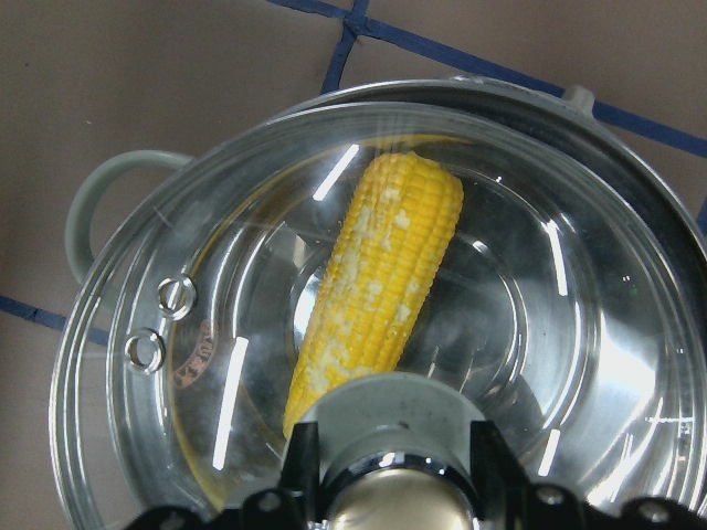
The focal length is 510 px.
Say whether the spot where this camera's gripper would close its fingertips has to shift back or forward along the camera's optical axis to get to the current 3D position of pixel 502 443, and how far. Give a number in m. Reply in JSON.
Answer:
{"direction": "back", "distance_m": 0.020}

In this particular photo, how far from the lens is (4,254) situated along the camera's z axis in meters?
0.330

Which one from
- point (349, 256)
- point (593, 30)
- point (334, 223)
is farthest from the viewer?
point (593, 30)

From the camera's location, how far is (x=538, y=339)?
270 mm

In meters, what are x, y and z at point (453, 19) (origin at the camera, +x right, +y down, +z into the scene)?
(0.055, -0.142, 0.299)

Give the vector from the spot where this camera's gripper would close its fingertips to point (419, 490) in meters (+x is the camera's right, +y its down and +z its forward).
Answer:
(0.004, -0.002, -0.031)

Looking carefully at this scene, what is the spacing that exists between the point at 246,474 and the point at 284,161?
16.2cm

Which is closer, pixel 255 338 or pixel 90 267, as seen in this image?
pixel 90 267

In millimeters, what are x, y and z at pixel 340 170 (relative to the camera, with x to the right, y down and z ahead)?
(-8, -39, 216)

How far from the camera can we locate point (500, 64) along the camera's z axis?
0.988 feet

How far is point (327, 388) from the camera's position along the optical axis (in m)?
0.236

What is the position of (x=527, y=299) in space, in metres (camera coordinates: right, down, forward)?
(0.089, 0.020, 0.271)

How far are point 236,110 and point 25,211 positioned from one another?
152 mm

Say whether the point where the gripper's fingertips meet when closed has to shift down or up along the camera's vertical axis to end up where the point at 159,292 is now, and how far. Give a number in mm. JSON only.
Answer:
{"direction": "up", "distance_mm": 48}

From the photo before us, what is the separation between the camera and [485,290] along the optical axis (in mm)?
283

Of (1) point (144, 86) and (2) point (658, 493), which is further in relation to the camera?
(1) point (144, 86)

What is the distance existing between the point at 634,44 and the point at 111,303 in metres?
0.310

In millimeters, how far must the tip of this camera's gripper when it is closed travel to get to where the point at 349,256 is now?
96

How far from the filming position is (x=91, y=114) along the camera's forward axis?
1.034 feet

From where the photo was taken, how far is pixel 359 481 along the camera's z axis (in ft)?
0.426

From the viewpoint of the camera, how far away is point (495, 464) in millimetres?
131

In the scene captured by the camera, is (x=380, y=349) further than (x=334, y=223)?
No

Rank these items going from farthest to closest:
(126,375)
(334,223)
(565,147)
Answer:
(334,223) → (126,375) → (565,147)

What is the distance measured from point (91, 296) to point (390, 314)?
12.1 cm

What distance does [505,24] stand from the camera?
0.298 metres

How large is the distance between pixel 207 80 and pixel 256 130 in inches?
6.11

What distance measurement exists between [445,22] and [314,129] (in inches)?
6.34
